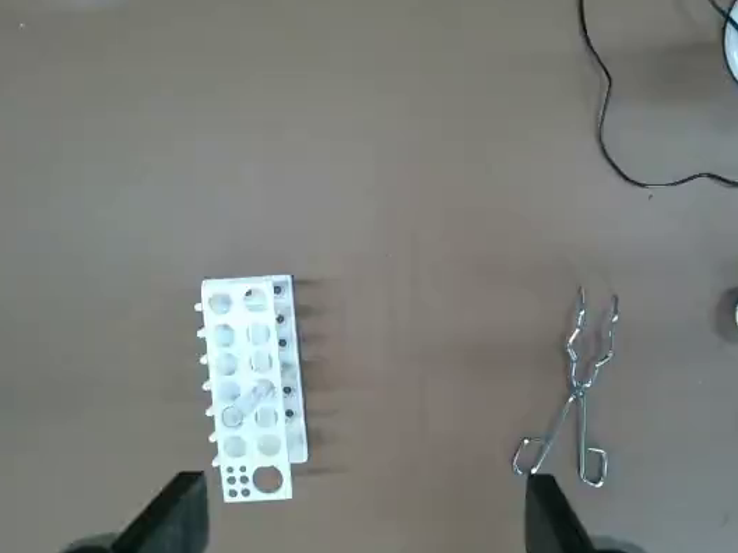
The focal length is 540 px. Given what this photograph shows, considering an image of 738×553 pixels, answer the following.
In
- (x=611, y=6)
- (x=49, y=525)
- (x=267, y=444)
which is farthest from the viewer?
(x=49, y=525)

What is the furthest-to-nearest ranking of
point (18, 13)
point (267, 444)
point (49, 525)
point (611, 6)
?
point (49, 525)
point (18, 13)
point (611, 6)
point (267, 444)

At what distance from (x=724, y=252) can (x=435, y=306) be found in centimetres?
33.2

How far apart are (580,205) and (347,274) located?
271 mm

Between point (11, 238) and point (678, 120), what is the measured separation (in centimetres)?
75.5

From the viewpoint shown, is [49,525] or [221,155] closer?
[221,155]

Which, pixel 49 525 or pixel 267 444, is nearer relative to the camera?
pixel 267 444

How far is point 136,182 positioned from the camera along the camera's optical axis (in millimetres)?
622

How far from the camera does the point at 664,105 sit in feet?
1.906

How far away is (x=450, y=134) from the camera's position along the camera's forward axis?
23.53 inches

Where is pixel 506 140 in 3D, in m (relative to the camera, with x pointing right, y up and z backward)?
(0.151, 0.149, -0.594)

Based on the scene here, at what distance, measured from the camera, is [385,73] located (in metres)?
0.597

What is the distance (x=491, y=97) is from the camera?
59.2cm

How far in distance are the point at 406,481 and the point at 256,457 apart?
7.53 inches

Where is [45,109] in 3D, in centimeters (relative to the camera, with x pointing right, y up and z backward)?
(-35.4, 18.3, -62.2)

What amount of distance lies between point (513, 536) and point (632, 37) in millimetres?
585

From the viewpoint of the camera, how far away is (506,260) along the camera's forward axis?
60.4cm

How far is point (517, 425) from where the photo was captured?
61.7cm

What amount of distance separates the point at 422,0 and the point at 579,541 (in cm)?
59.9

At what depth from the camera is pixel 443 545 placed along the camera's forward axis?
2.080 ft

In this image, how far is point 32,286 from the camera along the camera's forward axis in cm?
63.8

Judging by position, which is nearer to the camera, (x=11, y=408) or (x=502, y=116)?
(x=502, y=116)

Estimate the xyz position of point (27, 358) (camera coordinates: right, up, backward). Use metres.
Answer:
(-0.397, -0.096, -0.645)
